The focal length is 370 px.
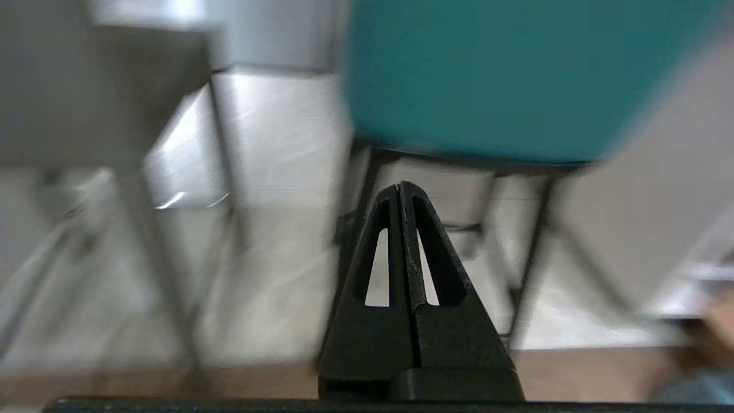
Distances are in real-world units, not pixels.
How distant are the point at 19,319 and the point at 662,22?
1162mm

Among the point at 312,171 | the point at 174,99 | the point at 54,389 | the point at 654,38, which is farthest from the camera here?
the point at 312,171

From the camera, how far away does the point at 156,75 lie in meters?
0.402

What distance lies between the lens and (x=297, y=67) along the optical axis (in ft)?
6.823

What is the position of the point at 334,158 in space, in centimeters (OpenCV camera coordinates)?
(-13.3, -18.8, 142.9)

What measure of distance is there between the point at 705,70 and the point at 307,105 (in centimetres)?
143.9

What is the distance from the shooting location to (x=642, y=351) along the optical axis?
0.889 m

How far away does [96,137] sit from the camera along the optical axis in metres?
0.330

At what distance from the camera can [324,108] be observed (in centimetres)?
177.5

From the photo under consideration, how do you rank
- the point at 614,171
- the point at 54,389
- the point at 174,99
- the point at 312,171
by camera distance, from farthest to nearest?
the point at 312,171 > the point at 614,171 > the point at 54,389 > the point at 174,99

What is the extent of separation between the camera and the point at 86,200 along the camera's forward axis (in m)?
1.073

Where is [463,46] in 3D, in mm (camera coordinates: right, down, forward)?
(88, -148, 340)

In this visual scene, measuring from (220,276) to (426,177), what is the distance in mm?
807

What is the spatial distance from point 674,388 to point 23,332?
1.351 metres

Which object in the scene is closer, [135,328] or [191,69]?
[191,69]

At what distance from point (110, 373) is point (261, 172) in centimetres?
74.3

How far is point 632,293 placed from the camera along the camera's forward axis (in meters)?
0.882

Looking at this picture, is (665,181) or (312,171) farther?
(312,171)

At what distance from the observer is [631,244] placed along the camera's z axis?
0.889 meters

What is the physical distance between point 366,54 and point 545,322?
0.841 metres

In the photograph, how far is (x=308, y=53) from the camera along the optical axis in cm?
203.7

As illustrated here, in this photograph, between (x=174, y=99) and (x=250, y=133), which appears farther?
(x=250, y=133)

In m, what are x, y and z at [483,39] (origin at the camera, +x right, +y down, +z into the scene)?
(0.105, -0.153, 0.334)
